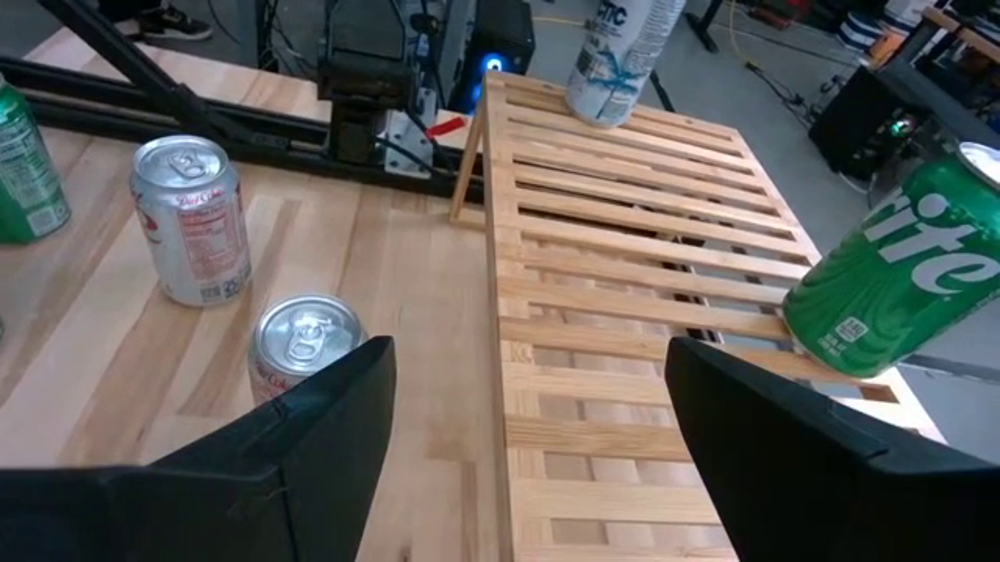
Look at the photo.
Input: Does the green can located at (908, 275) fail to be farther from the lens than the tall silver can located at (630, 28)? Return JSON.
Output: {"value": "yes"}
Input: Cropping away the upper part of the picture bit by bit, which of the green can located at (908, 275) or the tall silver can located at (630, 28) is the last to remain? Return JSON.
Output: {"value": "the green can"}
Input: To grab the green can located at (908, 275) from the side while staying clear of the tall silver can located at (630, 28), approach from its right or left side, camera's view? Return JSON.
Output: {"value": "right"}
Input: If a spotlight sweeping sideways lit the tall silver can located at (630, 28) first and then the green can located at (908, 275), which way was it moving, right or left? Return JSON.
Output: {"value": "right"}
